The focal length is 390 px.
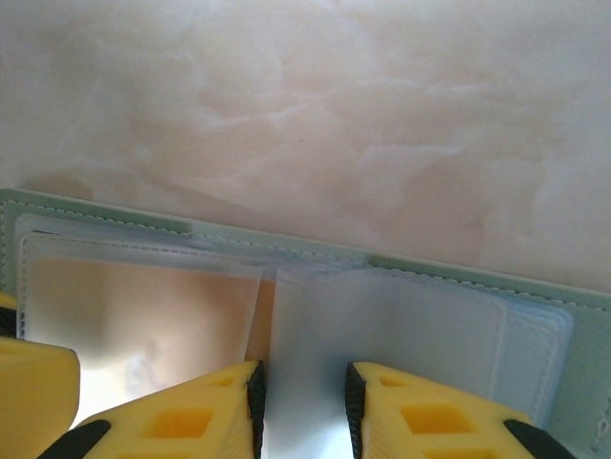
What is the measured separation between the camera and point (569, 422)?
0.083 metres

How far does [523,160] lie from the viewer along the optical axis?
0.080 meters

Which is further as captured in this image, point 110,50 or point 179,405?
point 110,50

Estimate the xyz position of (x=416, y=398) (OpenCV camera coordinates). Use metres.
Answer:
(0.021, 0.031, 0.070)

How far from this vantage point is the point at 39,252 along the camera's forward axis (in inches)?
4.06

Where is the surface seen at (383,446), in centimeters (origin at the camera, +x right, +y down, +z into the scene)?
(1.3, 3.6, 6.2)

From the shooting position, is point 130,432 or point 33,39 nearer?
point 130,432

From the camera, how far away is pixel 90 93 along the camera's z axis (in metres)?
0.096

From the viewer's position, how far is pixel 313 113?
8.6 cm

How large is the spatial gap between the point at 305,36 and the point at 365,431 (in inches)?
3.36

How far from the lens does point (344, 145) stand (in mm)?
86

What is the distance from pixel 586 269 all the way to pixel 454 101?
4.6 centimetres

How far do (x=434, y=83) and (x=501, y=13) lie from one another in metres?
0.018

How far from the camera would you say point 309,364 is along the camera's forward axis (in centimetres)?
9.3

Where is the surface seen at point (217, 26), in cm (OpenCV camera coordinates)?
(-2.0, -4.6, 8.7)

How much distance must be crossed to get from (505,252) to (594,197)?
2.0 cm

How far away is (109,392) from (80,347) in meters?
0.015

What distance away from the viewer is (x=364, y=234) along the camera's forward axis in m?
0.089

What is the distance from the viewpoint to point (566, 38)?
74 millimetres

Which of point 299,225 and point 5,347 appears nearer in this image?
point 5,347

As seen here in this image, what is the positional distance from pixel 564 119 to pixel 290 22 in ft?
0.197
